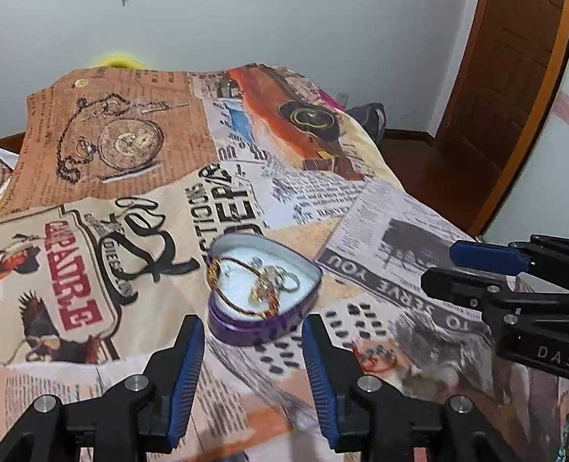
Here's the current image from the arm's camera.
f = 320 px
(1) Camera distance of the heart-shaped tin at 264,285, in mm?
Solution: 254
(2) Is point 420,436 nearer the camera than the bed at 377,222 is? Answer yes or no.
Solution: Yes.
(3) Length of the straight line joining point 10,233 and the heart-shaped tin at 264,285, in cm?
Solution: 37
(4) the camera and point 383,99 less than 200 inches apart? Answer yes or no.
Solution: Yes.
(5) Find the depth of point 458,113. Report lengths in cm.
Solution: 182
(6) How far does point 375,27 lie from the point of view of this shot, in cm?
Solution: 144
